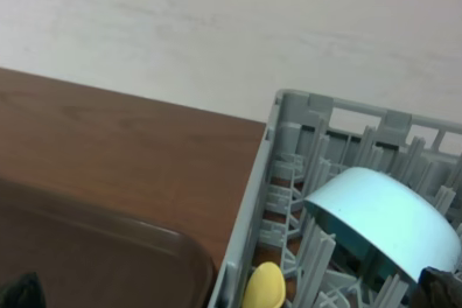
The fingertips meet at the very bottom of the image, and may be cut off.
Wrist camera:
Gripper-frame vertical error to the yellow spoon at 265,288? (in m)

down: 0.131 m

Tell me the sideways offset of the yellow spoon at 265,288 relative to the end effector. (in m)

right: 0.032 m

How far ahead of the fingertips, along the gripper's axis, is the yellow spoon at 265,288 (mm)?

roughly 148 mm

